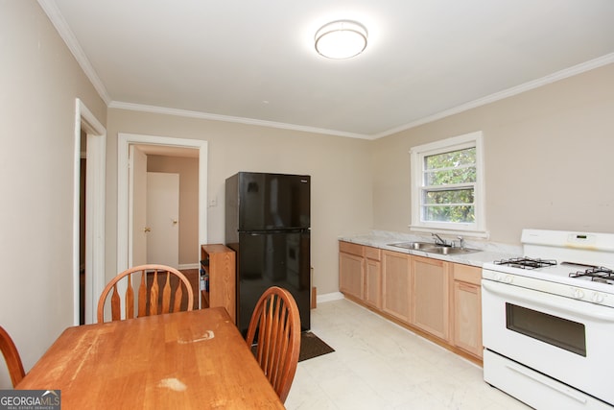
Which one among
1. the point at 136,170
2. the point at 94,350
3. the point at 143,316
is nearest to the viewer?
the point at 94,350

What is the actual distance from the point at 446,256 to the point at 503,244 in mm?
609

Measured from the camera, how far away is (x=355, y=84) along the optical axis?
100 inches

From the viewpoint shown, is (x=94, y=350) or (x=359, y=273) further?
(x=359, y=273)

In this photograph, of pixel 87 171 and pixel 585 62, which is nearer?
pixel 585 62

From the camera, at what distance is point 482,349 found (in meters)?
2.28

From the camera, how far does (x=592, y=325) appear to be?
1608mm

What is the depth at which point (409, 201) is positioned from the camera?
3695 mm

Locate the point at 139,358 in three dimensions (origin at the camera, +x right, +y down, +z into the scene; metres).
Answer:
(-0.61, 0.56, 1.06)

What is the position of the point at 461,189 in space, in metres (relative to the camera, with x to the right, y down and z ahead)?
(1.68, -0.17, 3.18)

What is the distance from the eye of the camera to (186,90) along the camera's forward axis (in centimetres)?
266

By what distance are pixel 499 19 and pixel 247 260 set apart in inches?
99.7

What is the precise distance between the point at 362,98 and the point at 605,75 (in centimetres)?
178

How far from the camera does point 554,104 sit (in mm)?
2363

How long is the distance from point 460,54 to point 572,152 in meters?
1.19

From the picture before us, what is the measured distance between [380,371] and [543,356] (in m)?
1.09

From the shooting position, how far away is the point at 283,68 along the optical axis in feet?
7.38

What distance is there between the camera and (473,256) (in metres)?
2.48

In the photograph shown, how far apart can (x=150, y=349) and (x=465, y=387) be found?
7.08ft

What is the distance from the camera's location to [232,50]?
6.54 feet

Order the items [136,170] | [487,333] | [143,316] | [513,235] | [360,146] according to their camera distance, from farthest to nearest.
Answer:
[360,146] → [136,170] → [513,235] → [487,333] → [143,316]

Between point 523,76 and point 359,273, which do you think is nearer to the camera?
point 523,76

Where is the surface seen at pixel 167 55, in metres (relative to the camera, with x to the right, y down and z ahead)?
(-0.98, -1.05, 2.06)
